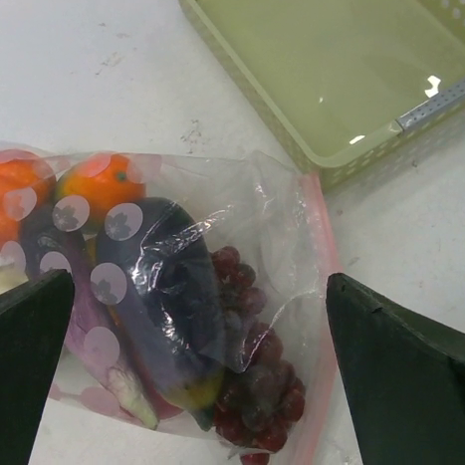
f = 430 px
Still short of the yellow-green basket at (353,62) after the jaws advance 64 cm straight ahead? no
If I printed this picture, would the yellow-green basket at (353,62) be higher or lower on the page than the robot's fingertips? higher
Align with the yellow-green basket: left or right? right
